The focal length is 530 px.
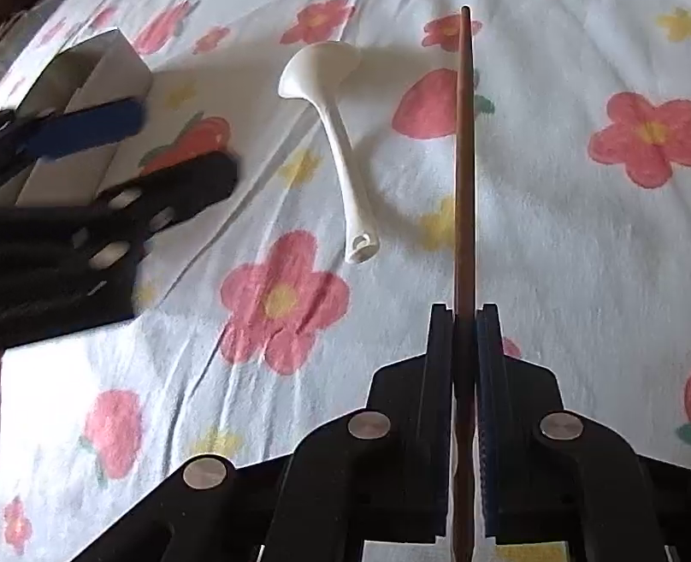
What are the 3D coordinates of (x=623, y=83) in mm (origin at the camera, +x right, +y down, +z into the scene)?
(131, -93, 213)

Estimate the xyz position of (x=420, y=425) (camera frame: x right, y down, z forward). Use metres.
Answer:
(0.012, 0.025, 0.086)

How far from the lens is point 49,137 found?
196mm

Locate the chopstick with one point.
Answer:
[464,147]

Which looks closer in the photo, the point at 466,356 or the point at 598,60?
the point at 466,356

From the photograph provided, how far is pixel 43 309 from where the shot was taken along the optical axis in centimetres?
12.7

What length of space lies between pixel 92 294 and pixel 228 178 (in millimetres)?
69

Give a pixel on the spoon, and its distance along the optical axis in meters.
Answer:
[330,121], 0.271 meters

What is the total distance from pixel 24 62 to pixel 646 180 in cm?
85.3

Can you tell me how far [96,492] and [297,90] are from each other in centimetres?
24.6

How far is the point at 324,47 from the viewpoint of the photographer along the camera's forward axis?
28.7cm

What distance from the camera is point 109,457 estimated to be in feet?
0.80

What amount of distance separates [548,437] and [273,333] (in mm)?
169

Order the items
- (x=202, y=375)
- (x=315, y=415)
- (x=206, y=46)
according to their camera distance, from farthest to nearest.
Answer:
(x=206, y=46) → (x=202, y=375) → (x=315, y=415)

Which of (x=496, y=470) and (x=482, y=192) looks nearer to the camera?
(x=496, y=470)

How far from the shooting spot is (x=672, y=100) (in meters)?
0.20

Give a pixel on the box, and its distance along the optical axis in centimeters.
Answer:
(99,70), 34.7 centimeters

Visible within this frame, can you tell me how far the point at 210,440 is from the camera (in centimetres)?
22.2

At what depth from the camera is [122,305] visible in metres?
0.13

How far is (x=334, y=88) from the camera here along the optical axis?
0.28 metres
